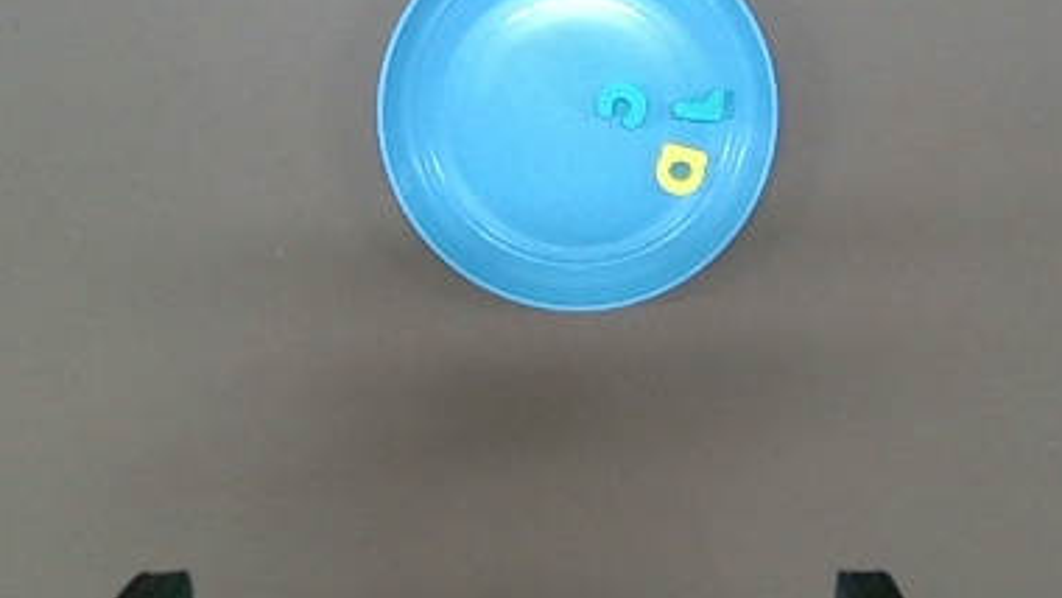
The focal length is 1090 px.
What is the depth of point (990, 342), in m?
0.583
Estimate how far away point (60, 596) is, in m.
0.602
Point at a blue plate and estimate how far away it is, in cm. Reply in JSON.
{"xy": [574, 76], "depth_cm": 55.2}
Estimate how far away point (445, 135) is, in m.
0.553
